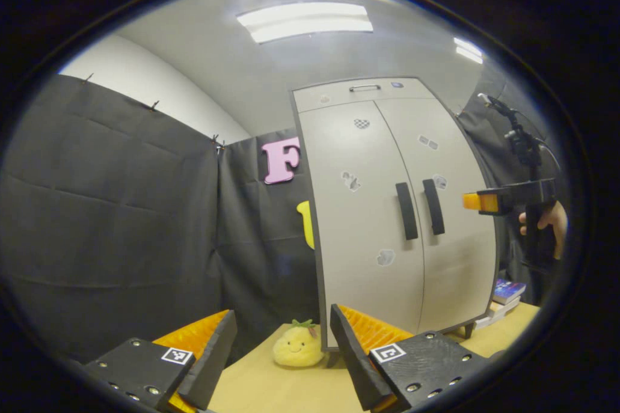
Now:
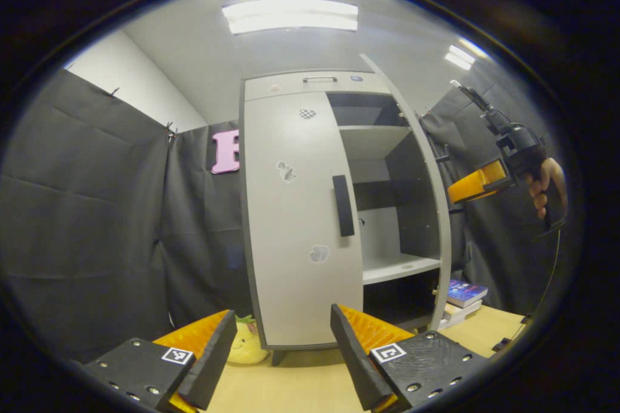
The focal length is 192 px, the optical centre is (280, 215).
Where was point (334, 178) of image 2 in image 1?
[397, 186]
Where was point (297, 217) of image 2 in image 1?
[364, 224]
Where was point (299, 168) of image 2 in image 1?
[361, 177]
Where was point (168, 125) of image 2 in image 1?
[214, 138]
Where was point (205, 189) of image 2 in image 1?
[259, 199]
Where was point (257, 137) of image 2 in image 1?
[317, 148]
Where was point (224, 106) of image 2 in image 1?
[265, 117]
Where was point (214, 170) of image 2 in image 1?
[267, 180]
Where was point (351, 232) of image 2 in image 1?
[415, 236]
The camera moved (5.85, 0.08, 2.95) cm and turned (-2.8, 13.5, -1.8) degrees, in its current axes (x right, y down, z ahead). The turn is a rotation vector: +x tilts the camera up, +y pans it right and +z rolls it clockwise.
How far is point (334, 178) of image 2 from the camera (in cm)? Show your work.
Same point in image 1: (397, 186)
Lens distortion: too large to triangulate
Estimated depth ~ 40.3 cm
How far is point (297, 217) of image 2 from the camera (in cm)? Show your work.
Same point in image 1: (364, 224)
Lens distortion: too large to triangulate
Estimated depth ~ 44.9 cm
